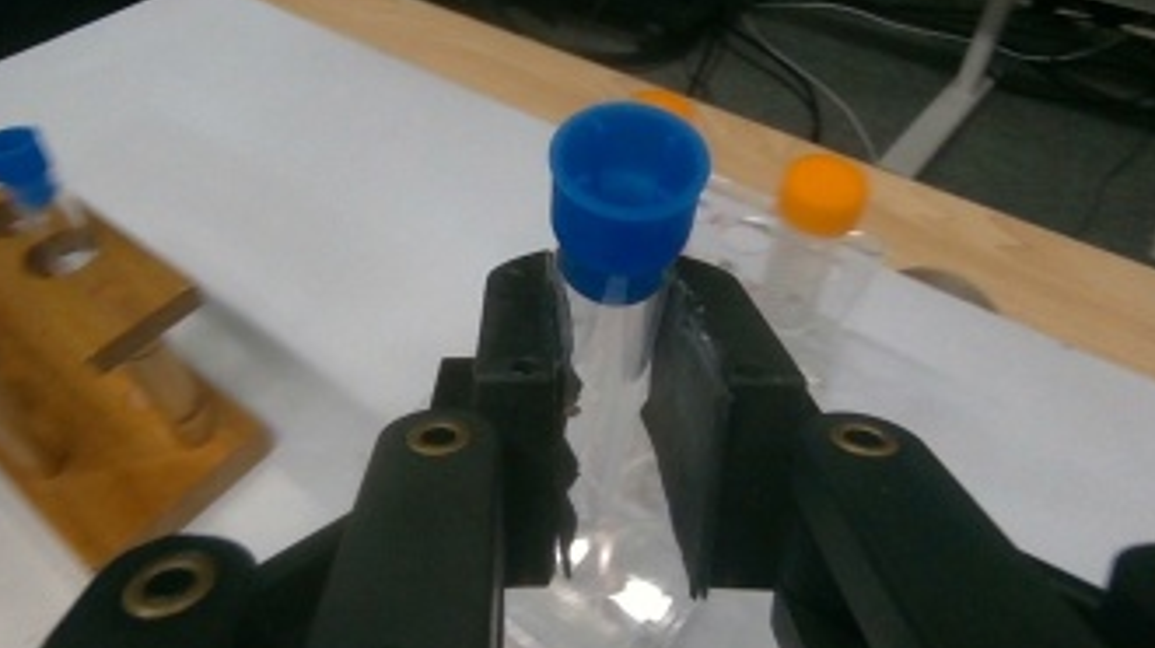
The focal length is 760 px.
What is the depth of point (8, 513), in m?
0.26
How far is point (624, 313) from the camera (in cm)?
8.2
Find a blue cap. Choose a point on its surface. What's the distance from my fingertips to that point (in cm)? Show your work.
Where the fingertips would meet: at (591, 323), depth ≈ 11.2 cm
Blue cap: at (631, 166), depth ≈ 6.7 cm
Forward = object depth - fingertip depth = 6.7 - 11.2 = -4.5 cm
Right of the fingertips ≈ 0.0 cm
Down from the fingertips ≈ -1.6 cm
Straight-line distance = √(forward² + right² + down²) = √((-4.5)² + 0.0² + (-1.6)²) = 4.8 cm
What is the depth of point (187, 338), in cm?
32.0
